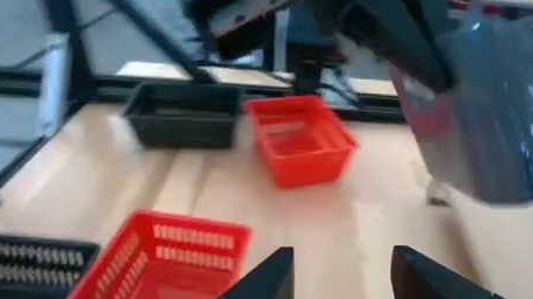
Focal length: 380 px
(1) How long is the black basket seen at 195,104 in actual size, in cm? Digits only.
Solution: 16.5
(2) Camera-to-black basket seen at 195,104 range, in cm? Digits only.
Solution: 58.4
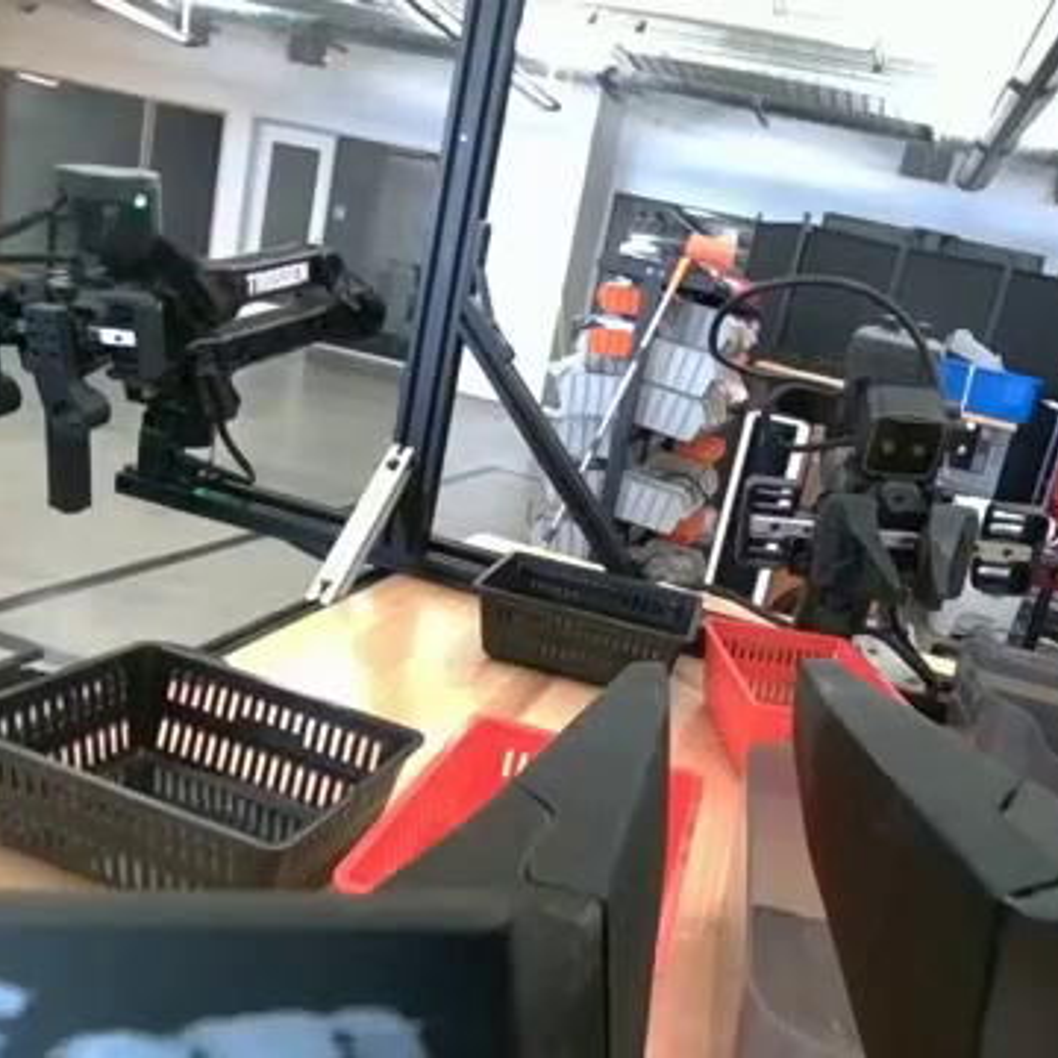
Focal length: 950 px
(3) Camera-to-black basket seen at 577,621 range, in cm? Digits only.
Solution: 64.3
